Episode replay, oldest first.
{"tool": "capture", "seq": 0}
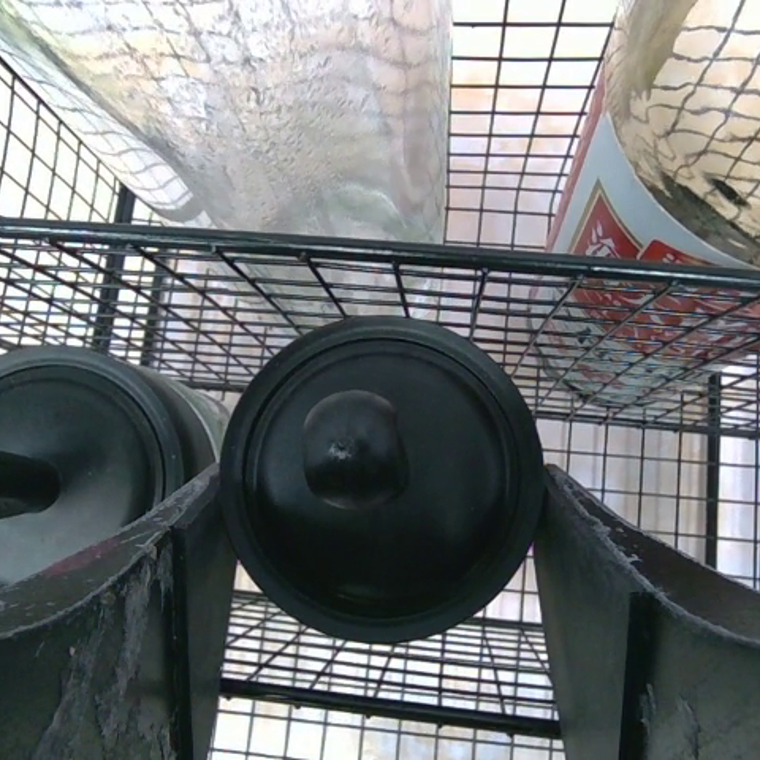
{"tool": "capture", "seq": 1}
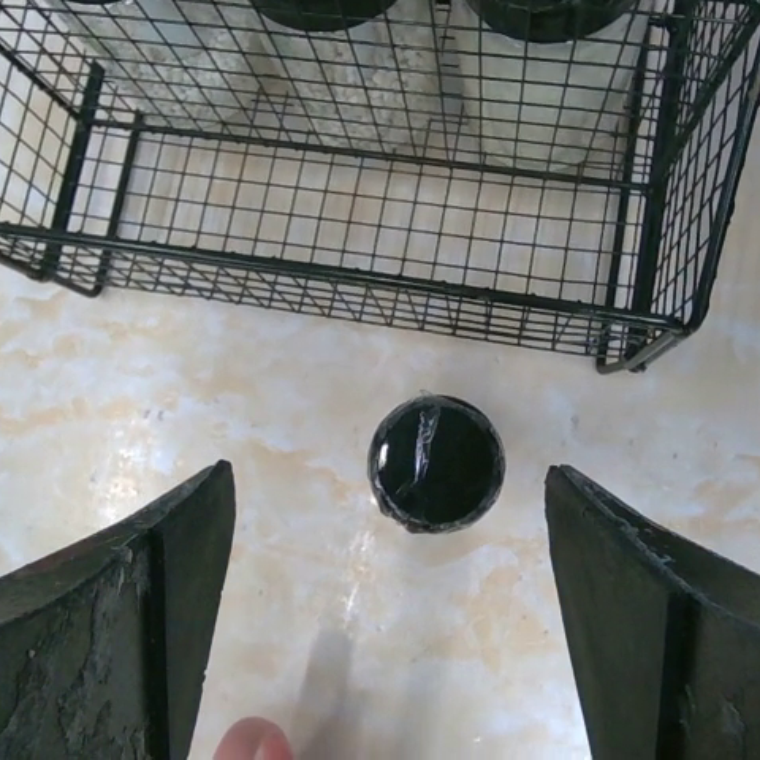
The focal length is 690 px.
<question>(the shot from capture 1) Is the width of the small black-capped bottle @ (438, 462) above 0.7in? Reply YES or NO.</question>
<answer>YES</answer>
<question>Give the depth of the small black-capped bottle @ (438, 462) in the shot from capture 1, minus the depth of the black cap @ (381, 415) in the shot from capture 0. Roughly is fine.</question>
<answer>4in</answer>
